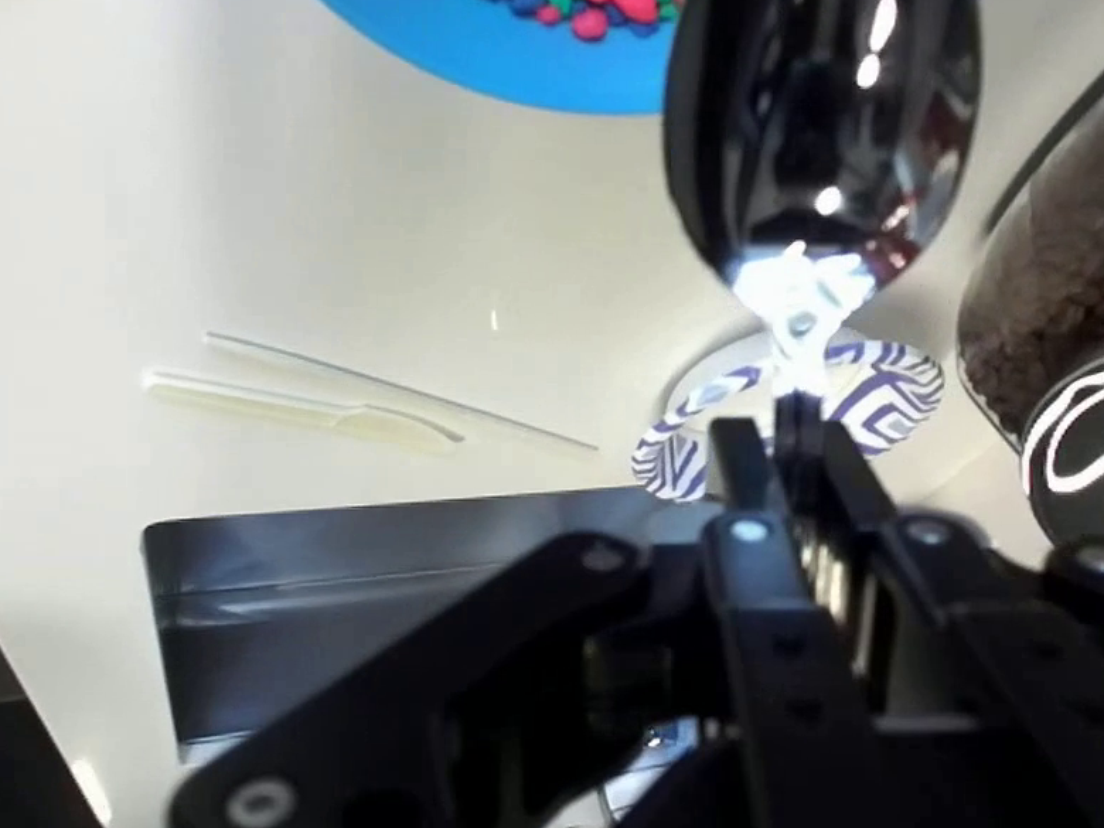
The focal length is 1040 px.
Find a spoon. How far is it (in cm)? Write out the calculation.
Position in the image: (823, 62)
Edge pixels: (665, 168), (961, 168)
Size in the image = 961 - 665 = 296 px
Real size: about 4.2 cm
Depth = focal length * real size / size in the image = 1040 * 4.2 / 296 = 14.8 cm
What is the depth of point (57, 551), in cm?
51.5
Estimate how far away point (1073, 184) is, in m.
0.341
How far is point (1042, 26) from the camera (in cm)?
33.7
